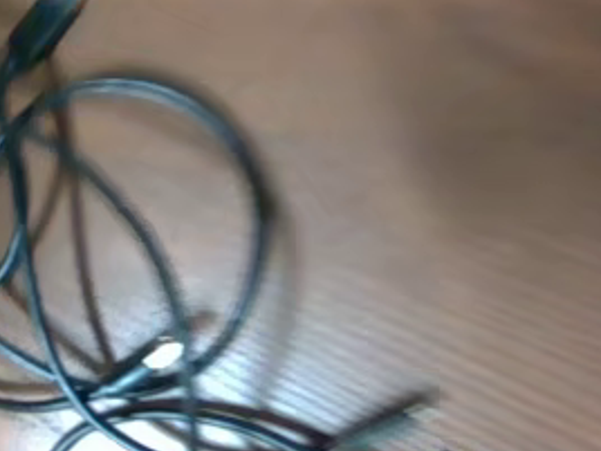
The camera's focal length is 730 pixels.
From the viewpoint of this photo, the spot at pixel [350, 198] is 25.6 cm away.
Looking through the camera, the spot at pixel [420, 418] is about 25.0 cm away.
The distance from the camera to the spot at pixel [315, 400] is 25.5 cm.
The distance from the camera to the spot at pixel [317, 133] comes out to 25.8 cm.
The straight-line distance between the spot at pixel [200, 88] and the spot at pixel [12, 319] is 11.5 cm.
